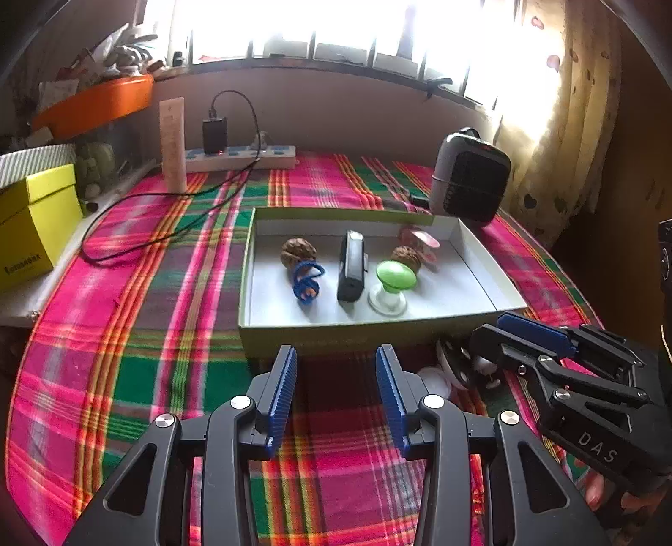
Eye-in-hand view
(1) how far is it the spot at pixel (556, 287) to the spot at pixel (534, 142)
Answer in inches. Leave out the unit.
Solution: 21.8
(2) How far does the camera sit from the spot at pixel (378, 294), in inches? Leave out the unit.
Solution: 8.6
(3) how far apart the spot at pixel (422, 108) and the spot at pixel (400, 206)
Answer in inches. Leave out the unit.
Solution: 15.4
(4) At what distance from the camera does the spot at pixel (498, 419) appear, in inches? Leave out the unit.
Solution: 2.4
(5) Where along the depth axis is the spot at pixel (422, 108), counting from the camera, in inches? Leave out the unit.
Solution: 21.5
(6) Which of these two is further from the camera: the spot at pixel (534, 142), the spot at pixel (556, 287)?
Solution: spot at pixel (534, 142)
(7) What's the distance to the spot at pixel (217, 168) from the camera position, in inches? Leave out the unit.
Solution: 15.9
